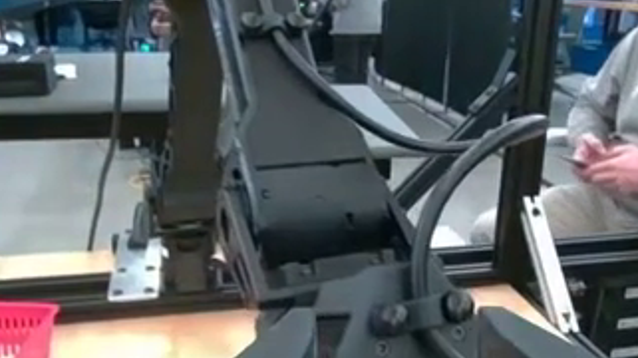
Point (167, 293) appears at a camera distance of 0.664 meters.
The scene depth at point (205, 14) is 0.474 meters.
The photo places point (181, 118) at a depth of 0.552 meters.
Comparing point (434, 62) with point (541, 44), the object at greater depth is point (434, 62).
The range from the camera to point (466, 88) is 4.173 meters.
